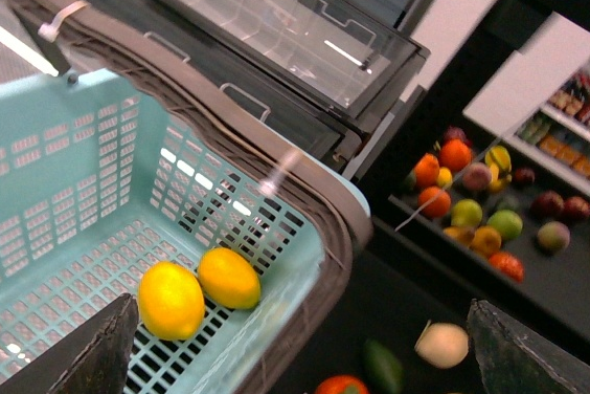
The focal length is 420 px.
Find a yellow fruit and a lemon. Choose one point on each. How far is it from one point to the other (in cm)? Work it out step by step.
Yellow fruit: pixel (228, 279), depth ≈ 47.1 cm
Lemon: pixel (169, 298), depth ≈ 42.8 cm
Offset across the image ≈ 5.8 cm
Depth offset = 47.1 - 42.8 = 4.3 cm
Total distance = sqrt(offset across the image^2 + depth offset^2) = sqrt(5.8^2 + 4.3^2) = 7.2 cm
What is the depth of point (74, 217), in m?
0.453
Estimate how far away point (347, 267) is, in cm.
20.3
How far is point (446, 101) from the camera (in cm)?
70.8
